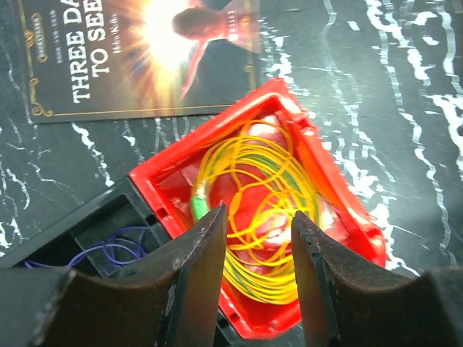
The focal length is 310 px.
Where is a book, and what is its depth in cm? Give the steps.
Position in the image: (126, 58)
Opposite edges: (22, 61), (260, 61)
Apparent size = 260 - 22 = 238 px
Real size ≈ 20.8 cm
Depth = focal length × real size / apparent size = 310 × 20.8 / 238 = 27.1 cm
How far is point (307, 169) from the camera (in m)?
0.254
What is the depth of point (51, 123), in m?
0.284
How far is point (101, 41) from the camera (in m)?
0.266
